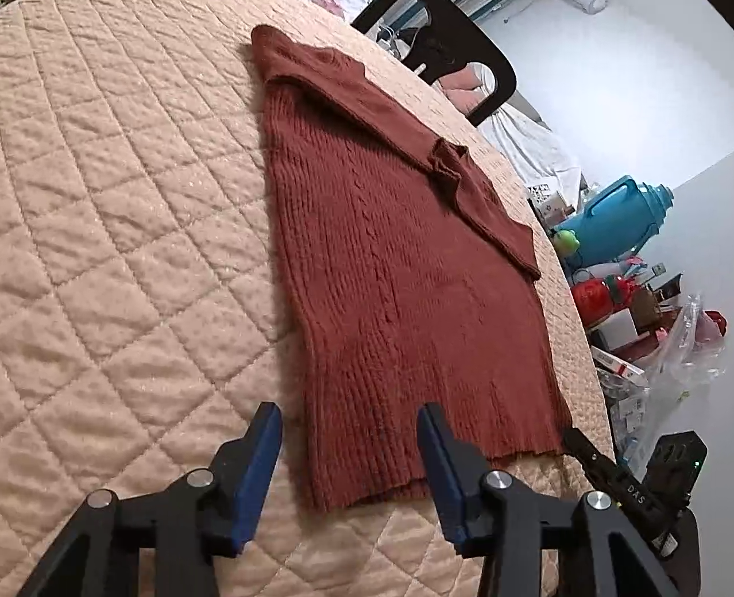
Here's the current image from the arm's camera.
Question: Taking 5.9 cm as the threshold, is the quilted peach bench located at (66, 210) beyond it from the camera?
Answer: yes

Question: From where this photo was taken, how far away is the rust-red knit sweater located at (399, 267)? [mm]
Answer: Approximately 199 mm.

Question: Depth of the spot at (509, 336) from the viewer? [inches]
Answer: Roughly 10.7 in from the viewpoint.

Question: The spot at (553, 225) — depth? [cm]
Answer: Roughly 74.3 cm.

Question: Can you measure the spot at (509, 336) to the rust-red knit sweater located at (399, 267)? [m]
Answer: Around 0.131 m.

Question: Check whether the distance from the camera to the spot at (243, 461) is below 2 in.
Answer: no

